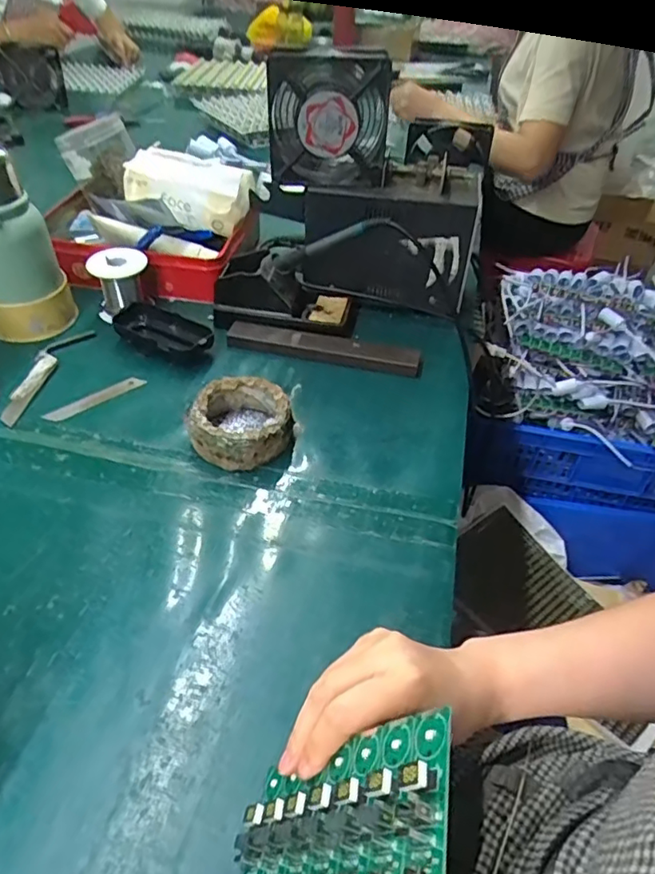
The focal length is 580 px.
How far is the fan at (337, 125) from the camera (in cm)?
57.9
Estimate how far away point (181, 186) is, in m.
0.661
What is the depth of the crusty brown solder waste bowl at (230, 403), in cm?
52.1
